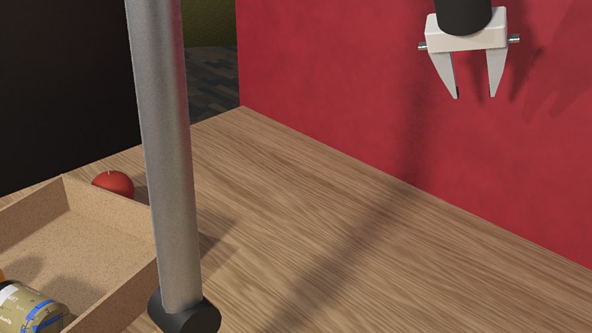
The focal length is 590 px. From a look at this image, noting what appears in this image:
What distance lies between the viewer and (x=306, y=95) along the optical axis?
1.293 m

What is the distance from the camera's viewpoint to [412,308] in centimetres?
87.1

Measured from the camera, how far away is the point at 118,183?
1040 millimetres

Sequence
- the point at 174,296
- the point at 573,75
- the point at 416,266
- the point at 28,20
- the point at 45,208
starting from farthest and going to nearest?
the point at 28,20, the point at 45,208, the point at 416,266, the point at 573,75, the point at 174,296

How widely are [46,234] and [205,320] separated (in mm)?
542

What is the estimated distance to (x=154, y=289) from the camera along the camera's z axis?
869mm

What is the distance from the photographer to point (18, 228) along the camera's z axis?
3.234ft

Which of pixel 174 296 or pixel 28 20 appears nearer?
pixel 174 296

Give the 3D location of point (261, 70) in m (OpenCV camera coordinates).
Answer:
(-0.080, -0.226, 1.373)

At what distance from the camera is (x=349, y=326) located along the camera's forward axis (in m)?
0.840

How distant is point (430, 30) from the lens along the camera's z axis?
75.9 cm

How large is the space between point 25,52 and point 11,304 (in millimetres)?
767

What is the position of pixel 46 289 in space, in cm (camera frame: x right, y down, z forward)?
(-38.1, 18.8, 89.5)

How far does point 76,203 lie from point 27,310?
0.321 metres

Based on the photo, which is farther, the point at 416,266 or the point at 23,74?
the point at 23,74

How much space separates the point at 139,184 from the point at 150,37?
75.5cm

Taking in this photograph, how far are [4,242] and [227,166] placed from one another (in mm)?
442

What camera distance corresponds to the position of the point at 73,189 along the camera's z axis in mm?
1042

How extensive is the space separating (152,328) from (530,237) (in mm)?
643

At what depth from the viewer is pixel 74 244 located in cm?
98.9

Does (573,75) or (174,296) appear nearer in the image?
(174,296)

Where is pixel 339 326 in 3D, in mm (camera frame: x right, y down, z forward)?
(62, 230, 839)

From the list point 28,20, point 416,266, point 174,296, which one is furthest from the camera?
point 28,20
